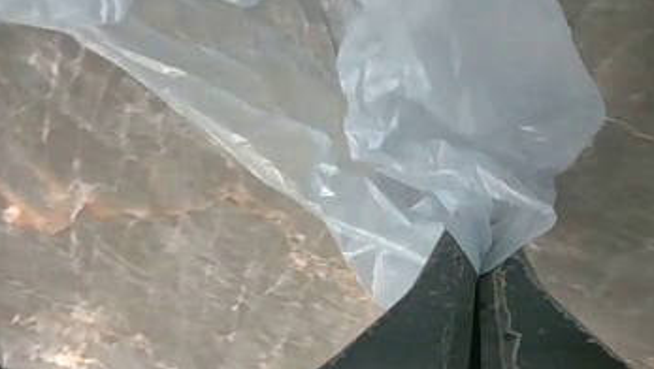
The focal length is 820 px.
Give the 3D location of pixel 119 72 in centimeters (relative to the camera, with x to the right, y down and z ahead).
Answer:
(-5.7, -3.2, 24.4)

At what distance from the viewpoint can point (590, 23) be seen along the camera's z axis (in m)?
0.175

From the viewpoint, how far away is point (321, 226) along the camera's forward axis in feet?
0.702

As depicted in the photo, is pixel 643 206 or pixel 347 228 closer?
pixel 643 206

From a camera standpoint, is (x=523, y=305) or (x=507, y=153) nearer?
(x=523, y=305)

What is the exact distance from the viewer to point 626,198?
17.3 centimetres

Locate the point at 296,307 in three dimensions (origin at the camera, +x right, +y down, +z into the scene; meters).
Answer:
(-0.007, 0.032, 0.219)

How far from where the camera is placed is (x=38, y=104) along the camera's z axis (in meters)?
0.260

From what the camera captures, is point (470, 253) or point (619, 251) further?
point (619, 251)

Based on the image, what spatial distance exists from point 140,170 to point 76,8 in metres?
0.047

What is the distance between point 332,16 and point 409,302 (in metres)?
0.110

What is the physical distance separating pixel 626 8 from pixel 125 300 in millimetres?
161

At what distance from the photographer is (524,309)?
0.098 metres

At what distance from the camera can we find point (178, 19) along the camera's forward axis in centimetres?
22.3

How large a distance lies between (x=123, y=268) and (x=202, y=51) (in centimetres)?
6.8

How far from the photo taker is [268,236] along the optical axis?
22.2 cm

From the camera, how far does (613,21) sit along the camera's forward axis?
0.564ft

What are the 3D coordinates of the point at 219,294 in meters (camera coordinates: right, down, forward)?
(-0.028, 0.030, 0.231)

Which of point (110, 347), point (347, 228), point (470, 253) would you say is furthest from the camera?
point (110, 347)

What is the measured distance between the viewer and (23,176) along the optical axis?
265 millimetres

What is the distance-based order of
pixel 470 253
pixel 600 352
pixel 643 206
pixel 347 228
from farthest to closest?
pixel 347 228 → pixel 643 206 → pixel 470 253 → pixel 600 352

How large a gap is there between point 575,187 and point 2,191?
17.7 centimetres

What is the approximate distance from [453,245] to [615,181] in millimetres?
66
